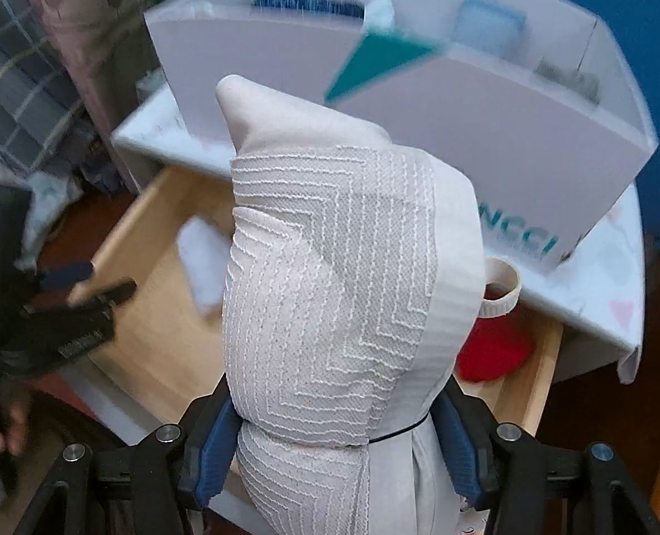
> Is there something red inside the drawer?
Yes, there is a red item in the drawer.
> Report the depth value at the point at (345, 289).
2.8 in
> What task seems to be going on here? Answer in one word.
Organizing
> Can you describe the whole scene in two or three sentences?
A black gripper with blue pads holds a rolled piece of white textured fabric above an open wooden drawer. A white box with fabric items inside sits on a surface behind the drawer, and a red item lies in the drawer. Another dark gripper is partly visible on the left, with more fabric in the background.
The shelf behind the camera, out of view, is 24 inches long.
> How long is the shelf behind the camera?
24 inches
